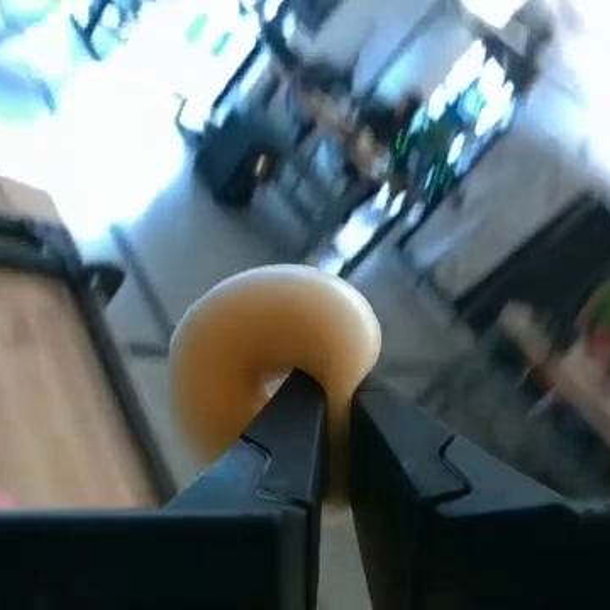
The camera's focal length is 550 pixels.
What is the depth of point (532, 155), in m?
3.81
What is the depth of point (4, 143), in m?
2.62
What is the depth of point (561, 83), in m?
3.81
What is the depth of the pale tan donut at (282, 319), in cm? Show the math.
Real size ≈ 3.6 cm
Edge pixels: (172, 347), (360, 384)
Size in pixels = √((360 − 172)² + (384 − 347)²) = 192 px
Distance from the camera = focal length × real size / size in pixels = 550 × 3.6 / 192 = 10.3 cm
